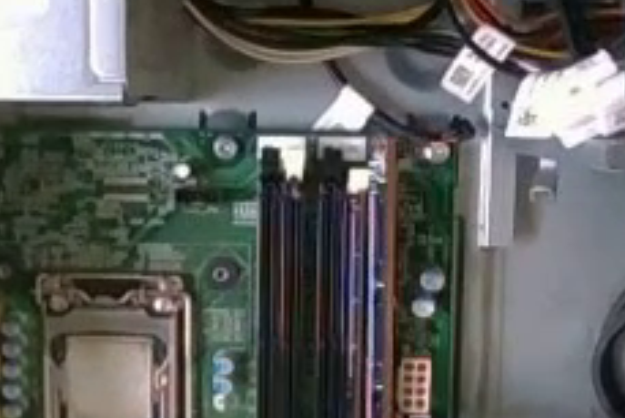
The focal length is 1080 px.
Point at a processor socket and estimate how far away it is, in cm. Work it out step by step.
Position in the image: (115, 326)
Opposite edges: (45, 372), (192, 366)
Size in the image = √((192 − 45)² + (372 − 366)²) = 147 px
True size ≈ 5.1 cm
Depth = focal length × true size / size in the image = 1080 × 5.1 / 147 = 37.5 cm
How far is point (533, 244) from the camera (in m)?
0.391
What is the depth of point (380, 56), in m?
0.376
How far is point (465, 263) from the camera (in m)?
0.386
